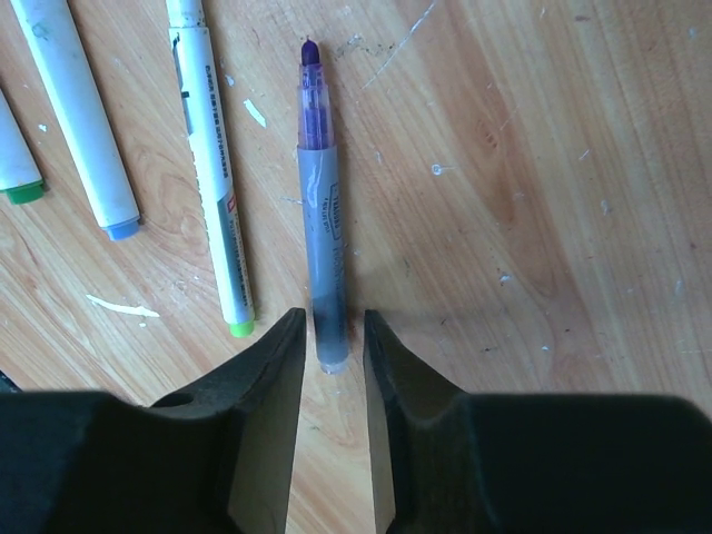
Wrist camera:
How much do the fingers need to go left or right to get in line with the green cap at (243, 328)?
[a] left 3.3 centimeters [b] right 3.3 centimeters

a

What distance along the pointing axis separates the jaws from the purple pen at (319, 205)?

1.0 centimeters

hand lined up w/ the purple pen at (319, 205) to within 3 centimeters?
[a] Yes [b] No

b

